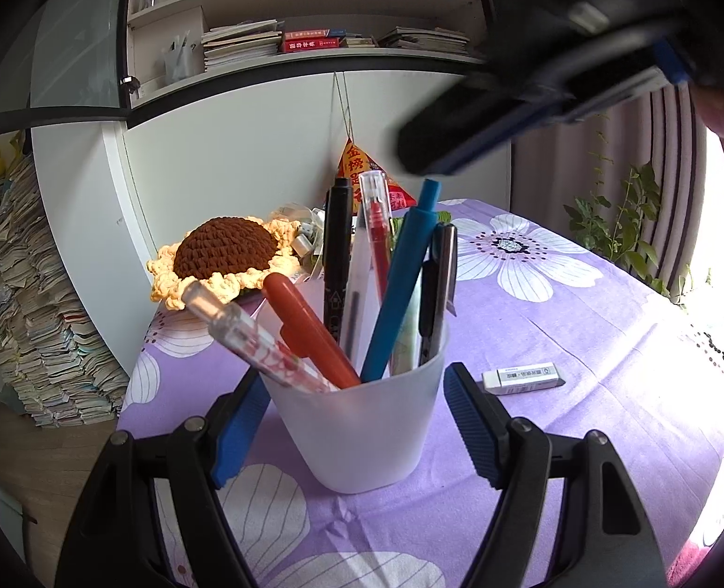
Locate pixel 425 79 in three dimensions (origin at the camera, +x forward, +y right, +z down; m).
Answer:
(0.566, 0.162, -0.544)

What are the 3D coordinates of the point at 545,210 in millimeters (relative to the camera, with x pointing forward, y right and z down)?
(773, 602, -273)

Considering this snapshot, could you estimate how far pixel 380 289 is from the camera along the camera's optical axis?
11.7 centimetres

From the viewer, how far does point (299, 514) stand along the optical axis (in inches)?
4.60

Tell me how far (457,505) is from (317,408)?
0.100 m

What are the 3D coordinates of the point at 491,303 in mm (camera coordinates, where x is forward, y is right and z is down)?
(253, 123, 9)

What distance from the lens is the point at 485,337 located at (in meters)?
0.217

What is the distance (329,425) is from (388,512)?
0.076m

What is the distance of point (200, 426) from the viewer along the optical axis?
70mm

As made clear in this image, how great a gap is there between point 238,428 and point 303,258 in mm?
266

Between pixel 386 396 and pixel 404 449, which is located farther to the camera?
pixel 404 449

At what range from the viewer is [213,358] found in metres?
0.233

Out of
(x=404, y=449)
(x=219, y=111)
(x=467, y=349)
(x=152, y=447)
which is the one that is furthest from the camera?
(x=219, y=111)

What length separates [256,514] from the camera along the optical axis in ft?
0.379

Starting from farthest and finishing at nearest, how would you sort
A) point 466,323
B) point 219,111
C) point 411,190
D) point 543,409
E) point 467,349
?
point 411,190 > point 219,111 > point 466,323 > point 467,349 > point 543,409

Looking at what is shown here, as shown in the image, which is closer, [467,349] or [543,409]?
[543,409]

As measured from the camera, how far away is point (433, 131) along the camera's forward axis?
2.57 inches

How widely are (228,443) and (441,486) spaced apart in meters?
0.115

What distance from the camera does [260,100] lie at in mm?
479

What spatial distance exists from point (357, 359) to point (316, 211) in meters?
0.235

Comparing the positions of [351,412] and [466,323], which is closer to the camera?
[351,412]

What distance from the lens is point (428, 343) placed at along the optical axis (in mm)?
105

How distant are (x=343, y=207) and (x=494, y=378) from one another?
145mm
